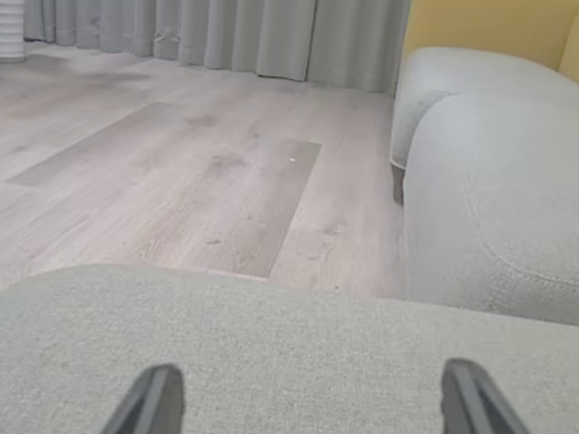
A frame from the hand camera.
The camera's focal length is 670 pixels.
(1) Estimate how far from the lens the spot at [175, 118] is. Round it.
Solution: 2.7 metres
(2) What is the Euclidean distance between the spot at [53, 373] and the spot at [180, 161]? Round it.
Solution: 1.8 metres
(3) closest to cam between the spot at [55, 109] and the spot at [180, 161]?
Solution: the spot at [180, 161]
(4) Please compute the straight-line distance between the spot at [55, 109] and the spot at [489, 123]. Round it.
Solution: 1.8 metres
(5) Pick the farther one: the spot at [489, 123] or the spot at [67, 94].
Solution: the spot at [67, 94]
(6) Can you estimate how far the spot at [67, 94] is from the spot at [432, 27]? Round it.
Solution: 1.5 metres
(7) Of the spot at [53, 373] and the spot at [432, 27], which has the smaller depth?
Solution: the spot at [53, 373]
